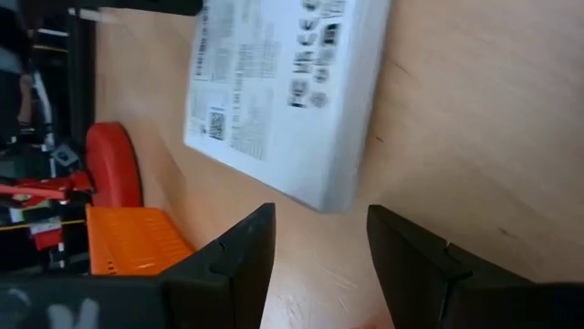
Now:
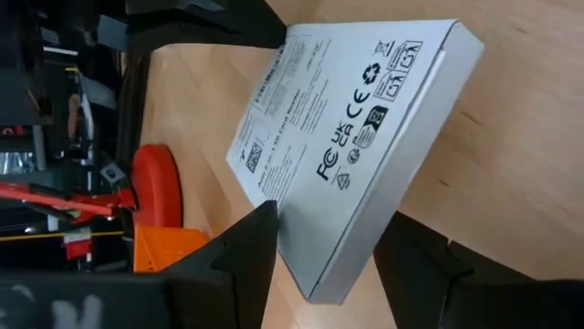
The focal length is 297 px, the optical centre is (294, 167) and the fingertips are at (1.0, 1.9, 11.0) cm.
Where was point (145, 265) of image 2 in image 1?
[103, 250]
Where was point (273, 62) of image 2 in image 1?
[200, 32]
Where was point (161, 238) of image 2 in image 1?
[118, 220]
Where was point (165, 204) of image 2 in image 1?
[122, 184]
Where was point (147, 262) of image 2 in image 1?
[105, 247]
